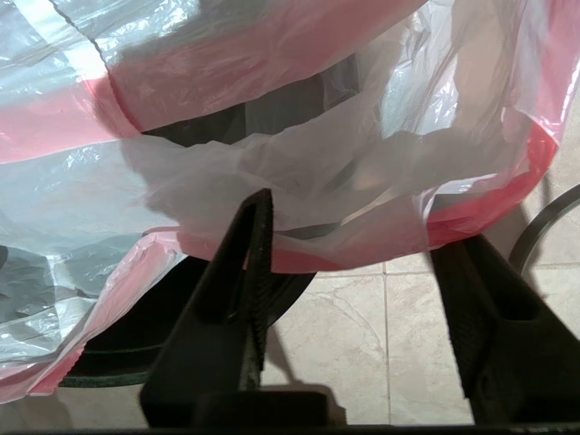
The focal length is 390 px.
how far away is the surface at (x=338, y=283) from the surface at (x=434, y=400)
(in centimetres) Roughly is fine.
25
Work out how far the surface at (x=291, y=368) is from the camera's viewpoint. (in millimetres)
563
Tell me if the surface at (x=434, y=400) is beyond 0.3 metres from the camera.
yes
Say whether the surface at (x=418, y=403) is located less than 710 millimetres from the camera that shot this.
yes
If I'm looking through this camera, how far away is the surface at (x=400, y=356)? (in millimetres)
529
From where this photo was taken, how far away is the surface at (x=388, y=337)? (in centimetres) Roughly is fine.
52
